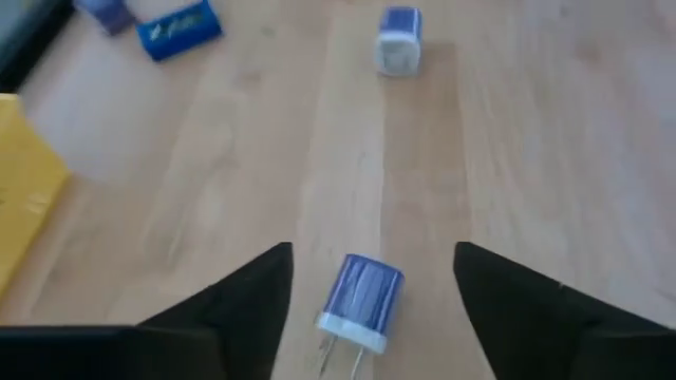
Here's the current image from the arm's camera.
Right or left — which way should the gripper go to line up with the blue-and-white block at <399, 35>?
Answer: right
Is the blue-and-white block at <399, 35> found to the left or right of the yellow tray at <34, 170> in this wrist-cam image?
Answer: right
In this photo, would you say the yellow tray at <34, 170> is down or up from the blue-and-white block at <399, 35>?
Answer: down
